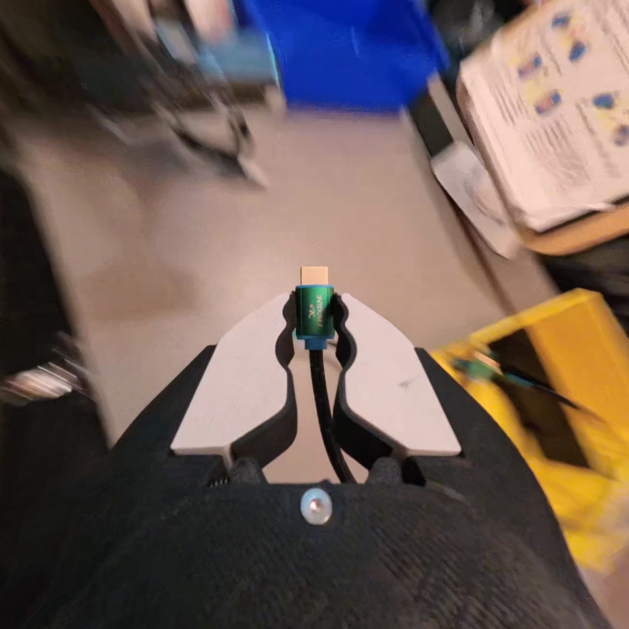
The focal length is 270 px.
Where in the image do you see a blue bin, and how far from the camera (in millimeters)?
(342,50), 350 millimeters

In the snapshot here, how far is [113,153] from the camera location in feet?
0.98

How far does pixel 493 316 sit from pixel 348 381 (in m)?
0.48

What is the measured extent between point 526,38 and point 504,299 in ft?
1.26

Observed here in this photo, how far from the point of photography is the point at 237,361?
8.8 centimetres

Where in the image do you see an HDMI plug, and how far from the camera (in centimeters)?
(314, 314), 12.9 centimeters

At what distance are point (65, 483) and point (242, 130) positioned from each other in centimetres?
43.2

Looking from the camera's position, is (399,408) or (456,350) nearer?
(399,408)

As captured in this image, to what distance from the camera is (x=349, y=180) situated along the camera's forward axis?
431mm

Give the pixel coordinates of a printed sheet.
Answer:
(554, 106)

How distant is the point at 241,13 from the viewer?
38.5cm

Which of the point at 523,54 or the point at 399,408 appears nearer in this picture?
the point at 399,408

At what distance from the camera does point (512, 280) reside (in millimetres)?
514

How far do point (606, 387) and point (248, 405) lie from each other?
0.58m

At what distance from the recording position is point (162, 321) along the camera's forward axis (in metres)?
0.27

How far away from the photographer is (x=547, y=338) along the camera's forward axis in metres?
0.47

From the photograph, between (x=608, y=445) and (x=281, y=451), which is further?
(x=608, y=445)

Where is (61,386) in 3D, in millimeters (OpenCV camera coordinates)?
(-229, 65, 248)

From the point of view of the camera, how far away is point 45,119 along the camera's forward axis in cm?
28.3

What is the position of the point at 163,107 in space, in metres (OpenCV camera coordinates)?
(-0.074, -0.101, 0.136)
